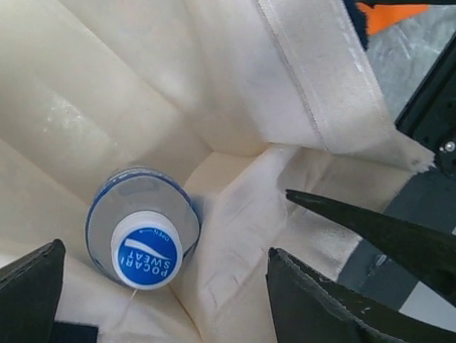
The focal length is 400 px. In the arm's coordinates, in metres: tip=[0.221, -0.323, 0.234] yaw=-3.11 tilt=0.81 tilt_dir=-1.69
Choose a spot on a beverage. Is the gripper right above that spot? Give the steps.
Beverage: pixel (146, 248)
Going straight down, the gripper lands at: (161, 246)
Offset right in the image: about -0.006 m
Offset up in the image: about 0.000 m
Image right, in the arm's axes = (cos(yaw), sin(yaw)) = (cos(-3.11), sin(-3.11)) = (-1.000, -0.032)
Image up, in the arm's axes = (-sin(yaw), cos(yaw)) = (0.032, -1.000)
Move = offset right * image right + offset up * image up = -0.006 * (-1.000, -0.032) + 0.000 * (0.032, -1.000) = (0.006, 0.000) m
New position = tip + move = (0.221, -0.323) + (0.006, 0.000) = (0.227, -0.323) m
Distance to move = sqrt(0.006^2 + 0.000^2) = 0.006 m
Lined up (within 0.02 m)? 0.006 < 0.02, so yes
